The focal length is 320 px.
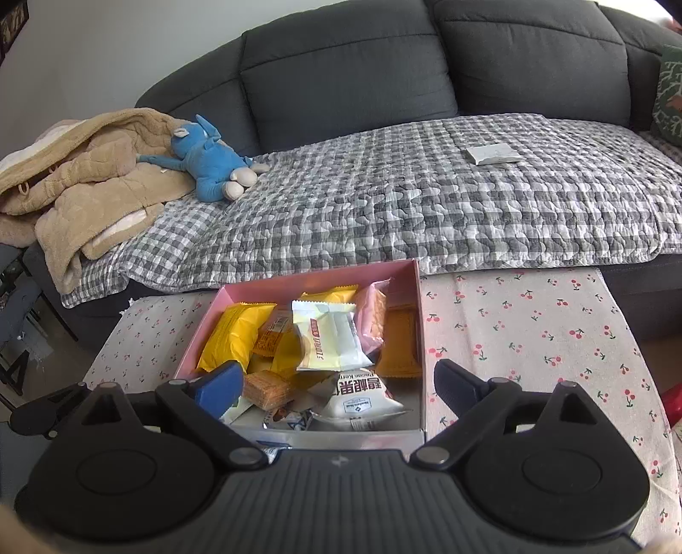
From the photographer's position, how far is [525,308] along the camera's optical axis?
0.303 m

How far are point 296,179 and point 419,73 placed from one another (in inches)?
17.62

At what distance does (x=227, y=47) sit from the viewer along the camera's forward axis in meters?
0.794

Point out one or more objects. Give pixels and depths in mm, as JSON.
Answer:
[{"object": "pale green packet", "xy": [328, 336], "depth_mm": 282}, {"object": "tan blanket", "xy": [85, 183], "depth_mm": 674}, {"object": "checked quilt", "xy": [426, 200], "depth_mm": 390}, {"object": "brown wafer pack", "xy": [267, 388], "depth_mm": 273}, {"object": "blue plush toy", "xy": [209, 160], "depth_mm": 694}]

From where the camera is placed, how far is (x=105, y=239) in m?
0.626

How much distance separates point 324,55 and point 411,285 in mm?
726

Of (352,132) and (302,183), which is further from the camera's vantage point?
(352,132)

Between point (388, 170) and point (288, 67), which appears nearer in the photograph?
point (388, 170)

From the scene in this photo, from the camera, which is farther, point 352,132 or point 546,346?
point 352,132

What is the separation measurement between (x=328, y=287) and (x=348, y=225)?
0.096 m

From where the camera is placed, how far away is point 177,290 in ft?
1.651

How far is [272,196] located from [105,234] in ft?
1.511

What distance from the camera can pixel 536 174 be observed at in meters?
0.363

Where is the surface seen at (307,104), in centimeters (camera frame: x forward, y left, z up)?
(74.4, 8.4, 49.5)

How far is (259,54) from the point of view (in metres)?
0.736

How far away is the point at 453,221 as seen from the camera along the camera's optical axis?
0.364 meters

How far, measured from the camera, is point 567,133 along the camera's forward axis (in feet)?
1.680

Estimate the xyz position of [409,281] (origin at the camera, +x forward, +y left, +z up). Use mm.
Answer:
(351, -80, 10)
